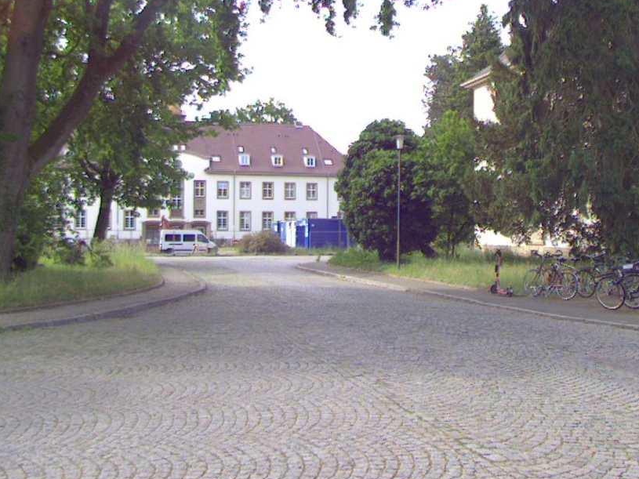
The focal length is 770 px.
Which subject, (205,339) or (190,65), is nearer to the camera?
(205,339)

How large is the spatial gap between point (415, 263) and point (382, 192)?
4.98 m

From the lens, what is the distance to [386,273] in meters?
29.4

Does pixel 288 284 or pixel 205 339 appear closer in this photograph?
pixel 205 339

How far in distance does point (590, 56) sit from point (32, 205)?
18985 millimetres

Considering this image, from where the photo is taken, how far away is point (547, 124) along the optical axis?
25742mm

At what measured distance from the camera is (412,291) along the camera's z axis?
20907mm

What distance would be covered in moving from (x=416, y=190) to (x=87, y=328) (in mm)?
23080

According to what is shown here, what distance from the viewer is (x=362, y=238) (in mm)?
36072

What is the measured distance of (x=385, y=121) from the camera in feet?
120

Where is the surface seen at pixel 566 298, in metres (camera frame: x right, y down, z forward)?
(5.86, 1.32, 18.36)

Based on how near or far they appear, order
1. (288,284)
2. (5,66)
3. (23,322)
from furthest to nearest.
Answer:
(288,284) > (5,66) > (23,322)

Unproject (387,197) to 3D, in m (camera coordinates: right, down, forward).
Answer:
(3.01, -1.80, 34.04)

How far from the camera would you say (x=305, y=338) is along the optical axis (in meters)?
11.4

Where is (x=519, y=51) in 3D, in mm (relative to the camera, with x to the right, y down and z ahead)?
(7053, -6393, 27009)

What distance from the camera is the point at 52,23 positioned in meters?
24.5

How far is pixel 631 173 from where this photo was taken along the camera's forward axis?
2473cm

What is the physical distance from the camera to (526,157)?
26193mm

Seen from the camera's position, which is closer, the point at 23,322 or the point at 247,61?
the point at 23,322

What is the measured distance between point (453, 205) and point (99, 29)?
819 inches

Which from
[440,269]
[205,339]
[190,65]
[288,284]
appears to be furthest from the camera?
[190,65]

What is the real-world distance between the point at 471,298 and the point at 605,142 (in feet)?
28.1

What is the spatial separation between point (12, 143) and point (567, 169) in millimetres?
16730
